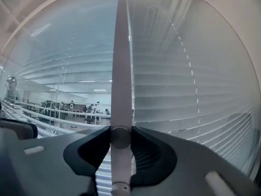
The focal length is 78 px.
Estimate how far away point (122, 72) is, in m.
0.110
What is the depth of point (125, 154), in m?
0.095
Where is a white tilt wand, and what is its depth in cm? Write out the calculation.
Position in the image: (121, 60)
Endpoints: (111, 104), (131, 104)
Apparent size = 131 - 111 = 20 px
Physical size ≈ 2.8 cm
Distance from the camera = focal length · physical size / apparent size = 78 · 2.8 / 20 = 10.9 cm
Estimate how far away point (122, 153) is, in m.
0.097
